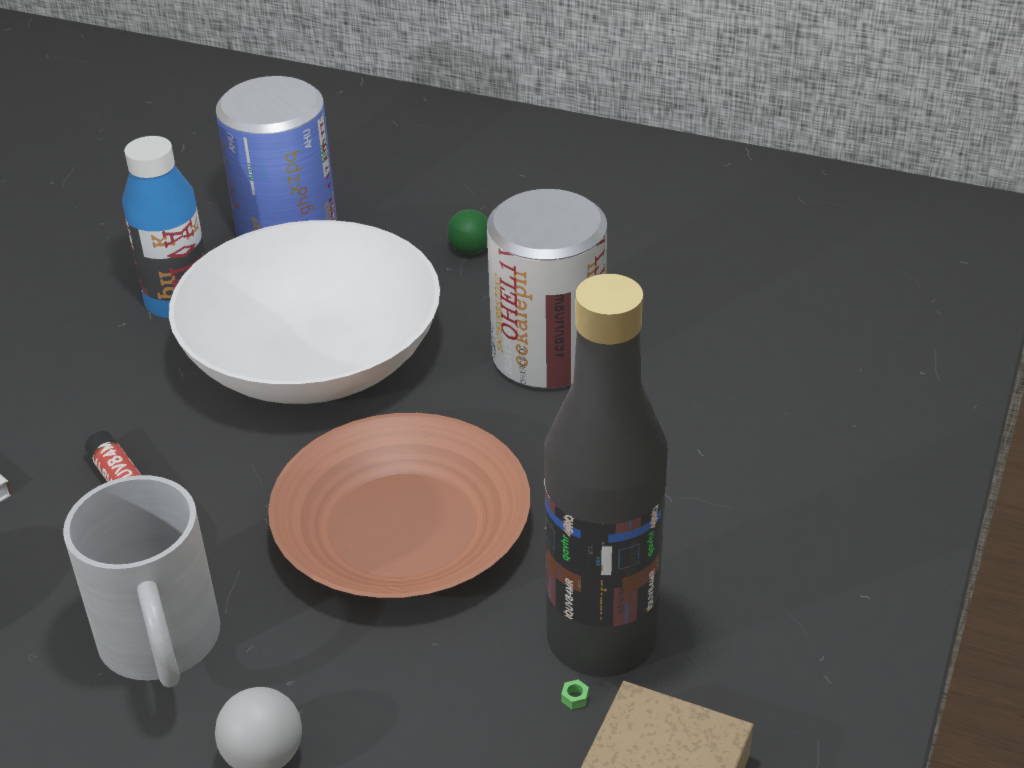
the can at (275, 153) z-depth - 41.6 in
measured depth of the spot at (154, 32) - 54.2 in
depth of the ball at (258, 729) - 29.6 in
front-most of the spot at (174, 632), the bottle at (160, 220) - the spot at (174, 632)
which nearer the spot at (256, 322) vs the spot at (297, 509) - the spot at (297, 509)
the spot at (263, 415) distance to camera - 38.8 in
